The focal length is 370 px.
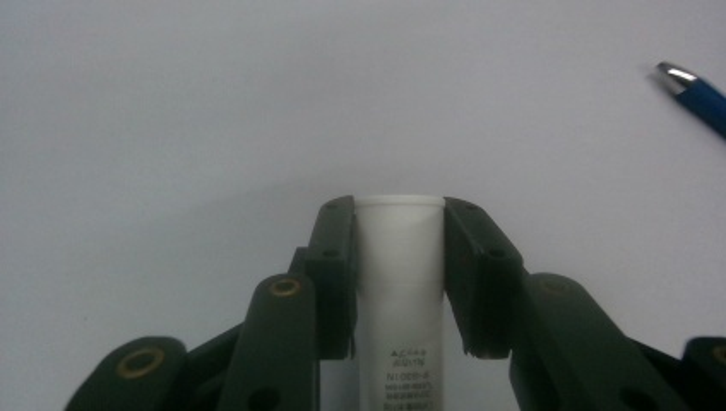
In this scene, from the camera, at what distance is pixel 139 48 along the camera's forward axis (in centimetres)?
14.7

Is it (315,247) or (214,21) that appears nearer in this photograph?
(315,247)

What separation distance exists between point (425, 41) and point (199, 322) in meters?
0.145

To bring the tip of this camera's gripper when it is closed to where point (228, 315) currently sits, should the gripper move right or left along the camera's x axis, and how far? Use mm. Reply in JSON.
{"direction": "left", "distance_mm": 53}

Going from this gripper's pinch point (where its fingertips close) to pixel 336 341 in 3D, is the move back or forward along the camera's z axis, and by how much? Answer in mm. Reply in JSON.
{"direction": "back", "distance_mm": 36}

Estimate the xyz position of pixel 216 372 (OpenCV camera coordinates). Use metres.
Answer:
(-0.025, 0.029, 0.064)

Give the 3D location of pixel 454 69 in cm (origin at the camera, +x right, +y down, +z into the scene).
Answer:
(4.1, -6.0, 16.3)

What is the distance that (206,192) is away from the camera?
0.130m

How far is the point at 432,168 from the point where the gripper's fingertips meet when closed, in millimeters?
41

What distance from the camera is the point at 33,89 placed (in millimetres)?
136

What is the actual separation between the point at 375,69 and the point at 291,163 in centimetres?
5.7

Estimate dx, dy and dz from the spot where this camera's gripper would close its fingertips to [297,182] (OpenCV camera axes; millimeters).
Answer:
(-34, -15, 23)

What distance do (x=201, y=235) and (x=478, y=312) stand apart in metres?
0.093

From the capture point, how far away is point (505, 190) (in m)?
0.145

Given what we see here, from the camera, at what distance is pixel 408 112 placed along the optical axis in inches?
5.98

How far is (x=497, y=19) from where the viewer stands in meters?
0.177

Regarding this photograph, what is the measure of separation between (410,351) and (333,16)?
0.477 feet

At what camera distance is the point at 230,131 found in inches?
5.48

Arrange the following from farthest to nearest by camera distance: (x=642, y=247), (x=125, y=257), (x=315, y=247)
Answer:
1. (x=642, y=247)
2. (x=125, y=257)
3. (x=315, y=247)

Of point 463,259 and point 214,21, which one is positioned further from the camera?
point 214,21

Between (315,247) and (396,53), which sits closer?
(315,247)

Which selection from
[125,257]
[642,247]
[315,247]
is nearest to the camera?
[315,247]

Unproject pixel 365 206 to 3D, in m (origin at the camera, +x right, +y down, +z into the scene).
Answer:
(0.001, 0.000, 0.092)

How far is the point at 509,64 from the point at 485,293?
132 mm

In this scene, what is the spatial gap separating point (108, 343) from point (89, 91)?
92 millimetres

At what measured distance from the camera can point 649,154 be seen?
0.160 meters

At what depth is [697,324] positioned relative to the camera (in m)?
0.135
